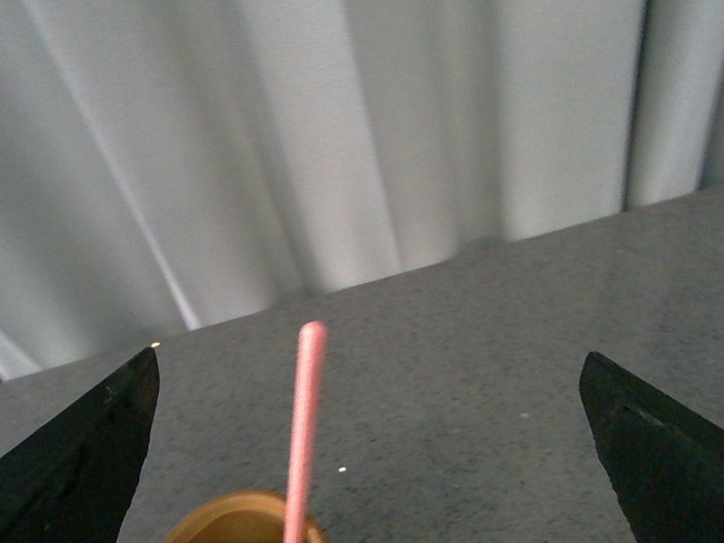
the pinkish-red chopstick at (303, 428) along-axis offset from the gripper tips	4.2 centimetres
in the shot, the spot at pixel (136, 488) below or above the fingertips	below
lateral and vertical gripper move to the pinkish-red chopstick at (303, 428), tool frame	left by 1.0 centimetres, down by 7.1 centimetres
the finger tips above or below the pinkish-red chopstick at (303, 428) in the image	above
